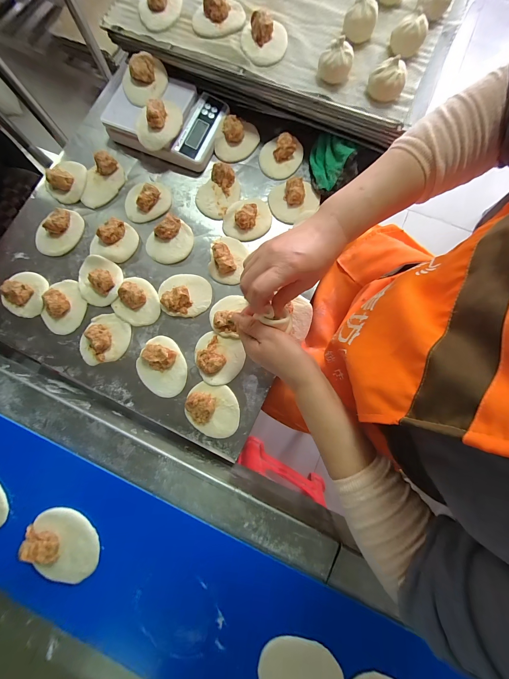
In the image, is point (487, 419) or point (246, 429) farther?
point (246, 429)

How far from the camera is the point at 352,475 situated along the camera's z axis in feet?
0.873

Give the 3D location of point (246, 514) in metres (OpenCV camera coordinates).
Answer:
(-0.011, 0.248, 0.355)

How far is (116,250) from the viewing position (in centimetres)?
47.4

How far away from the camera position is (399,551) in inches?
9.28

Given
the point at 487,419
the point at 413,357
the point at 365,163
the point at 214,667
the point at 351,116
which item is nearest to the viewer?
the point at 487,419

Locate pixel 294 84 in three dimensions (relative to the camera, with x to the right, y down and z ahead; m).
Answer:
(0.071, -0.455, 0.446)

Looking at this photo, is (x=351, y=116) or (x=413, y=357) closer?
(x=413, y=357)

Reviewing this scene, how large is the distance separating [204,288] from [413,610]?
0.476 meters

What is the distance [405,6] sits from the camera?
471 millimetres

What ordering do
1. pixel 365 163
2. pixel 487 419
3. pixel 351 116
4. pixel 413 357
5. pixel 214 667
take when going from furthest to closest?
pixel 365 163, pixel 351 116, pixel 214 667, pixel 413 357, pixel 487 419

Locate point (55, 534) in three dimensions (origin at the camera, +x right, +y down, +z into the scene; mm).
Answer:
(-270, 264, 339)

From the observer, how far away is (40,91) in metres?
1.602

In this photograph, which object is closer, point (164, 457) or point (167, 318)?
point (164, 457)

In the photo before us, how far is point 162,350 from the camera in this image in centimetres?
42.0

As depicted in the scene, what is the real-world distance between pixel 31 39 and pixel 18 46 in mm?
116

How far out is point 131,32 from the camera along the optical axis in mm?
469

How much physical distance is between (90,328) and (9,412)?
16.8cm

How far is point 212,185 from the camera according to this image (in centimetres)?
49.8

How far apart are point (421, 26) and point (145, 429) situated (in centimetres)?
80.9

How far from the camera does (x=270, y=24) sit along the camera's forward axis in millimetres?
439

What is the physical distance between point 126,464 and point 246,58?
72.1 centimetres

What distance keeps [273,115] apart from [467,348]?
1.946 feet
